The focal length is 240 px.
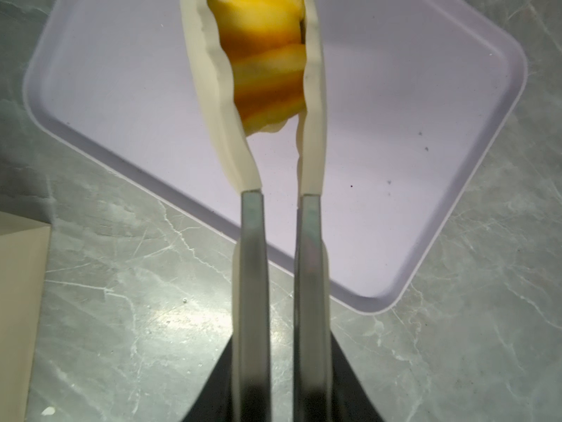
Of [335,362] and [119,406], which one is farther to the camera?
[119,406]

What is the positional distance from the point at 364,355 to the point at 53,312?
1.043ft

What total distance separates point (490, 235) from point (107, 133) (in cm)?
38.2

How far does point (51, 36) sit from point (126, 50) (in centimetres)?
6.2

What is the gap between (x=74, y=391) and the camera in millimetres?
248

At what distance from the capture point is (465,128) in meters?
0.224

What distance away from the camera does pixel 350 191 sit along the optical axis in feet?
0.744

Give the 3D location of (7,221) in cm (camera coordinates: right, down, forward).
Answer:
(-24.2, 0.8, 20.9)

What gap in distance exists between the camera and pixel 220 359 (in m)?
0.072

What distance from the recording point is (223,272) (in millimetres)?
237

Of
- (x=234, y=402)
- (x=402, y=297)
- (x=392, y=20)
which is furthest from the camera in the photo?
(x=402, y=297)

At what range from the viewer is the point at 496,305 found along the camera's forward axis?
249 mm

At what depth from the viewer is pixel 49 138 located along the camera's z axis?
0.216 metres

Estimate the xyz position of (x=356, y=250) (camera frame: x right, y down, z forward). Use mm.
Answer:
(75, 36, 235)

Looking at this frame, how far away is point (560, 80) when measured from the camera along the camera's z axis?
223 mm

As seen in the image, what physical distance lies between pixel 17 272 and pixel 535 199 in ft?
1.596

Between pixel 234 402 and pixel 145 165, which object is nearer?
pixel 234 402

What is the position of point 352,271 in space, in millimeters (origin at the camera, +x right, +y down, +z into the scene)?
(72, 56, 238)

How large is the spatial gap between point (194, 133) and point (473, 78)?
26.5 cm

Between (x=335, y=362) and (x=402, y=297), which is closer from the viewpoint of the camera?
(x=335, y=362)

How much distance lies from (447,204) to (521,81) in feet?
0.404

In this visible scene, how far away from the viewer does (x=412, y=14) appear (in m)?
0.208

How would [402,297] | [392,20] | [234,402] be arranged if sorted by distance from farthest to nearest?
1. [402,297]
2. [392,20]
3. [234,402]
